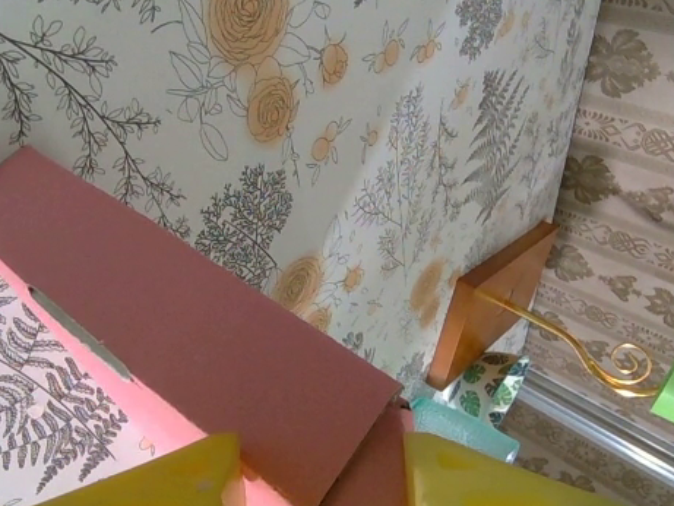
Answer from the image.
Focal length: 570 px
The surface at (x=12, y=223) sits 13.6 cm from the camera.
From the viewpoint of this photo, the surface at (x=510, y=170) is 49.3 cm away.
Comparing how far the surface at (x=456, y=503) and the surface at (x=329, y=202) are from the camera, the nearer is the surface at (x=456, y=503).
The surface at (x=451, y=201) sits 41.9 cm from the camera.
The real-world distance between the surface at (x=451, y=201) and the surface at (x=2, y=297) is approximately 31.5 cm.
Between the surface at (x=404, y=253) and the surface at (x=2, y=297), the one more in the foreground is the surface at (x=2, y=297).
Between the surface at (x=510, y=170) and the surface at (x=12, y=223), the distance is 42.8 cm.
